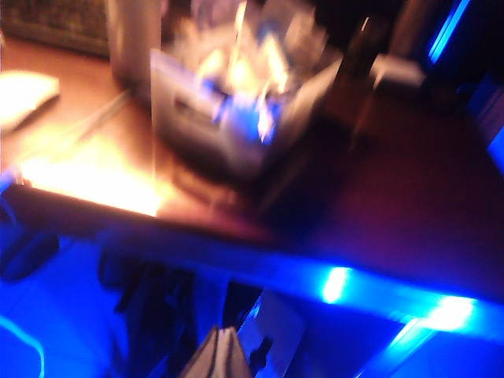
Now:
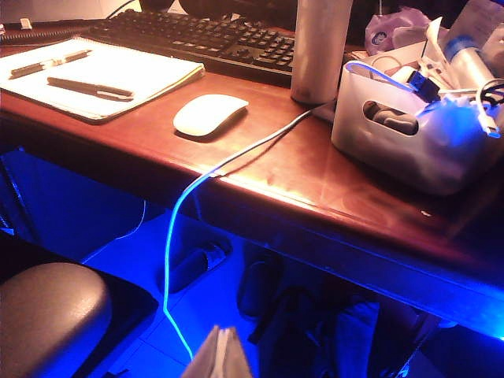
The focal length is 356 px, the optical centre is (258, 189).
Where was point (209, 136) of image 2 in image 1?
[13, 128]
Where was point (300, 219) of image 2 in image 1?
[117, 216]
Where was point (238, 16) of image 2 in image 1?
out of view
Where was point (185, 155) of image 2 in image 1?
out of view
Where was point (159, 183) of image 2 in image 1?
out of view
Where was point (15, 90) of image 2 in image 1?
out of view
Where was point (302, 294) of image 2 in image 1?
hidden
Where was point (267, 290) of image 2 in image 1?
[129, 258]
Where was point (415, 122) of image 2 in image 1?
[215, 119]
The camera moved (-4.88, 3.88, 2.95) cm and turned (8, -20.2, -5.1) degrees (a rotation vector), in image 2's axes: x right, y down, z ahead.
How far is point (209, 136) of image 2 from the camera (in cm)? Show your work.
Match in image 1: (13, 128)
Lens distortion: small
With the camera's turn undone = (13, 128) rotated by (-8, 20.2, 5.1) degrees = (172, 171)
Disparity in x = 172 - 209 = -37 px
Pixels from centre = 172 - 258 = -86 px
Depth = (focal length * move right - pixels from centre * move ahead) / disparity = (356 * (-4.88) - (-86) * 2.95) / (-37) = (-1737.28 - (-253.7)) / (-37) = -1483.58 / (-37) = 40.1 cm
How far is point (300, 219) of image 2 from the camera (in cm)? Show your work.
Match in image 1: (117, 216)
Lens distortion: small
With the camera's turn undone = (117, 216) rotated by (-8, 20.2, 5.1) degrees = (244, 257)
Disparity in x = 244 - 300 = -56 px
Pixels from centre = 244 - 258 = -14 px
Depth = (focal length * move right - pixels from centre * move ahead) / disparity = (356 * (-4.88) - (-14) * 2.95) / (-56) = (-1737.28 - (-41.3)) / (-56) = -1695.98 / (-56) = 30.3 cm
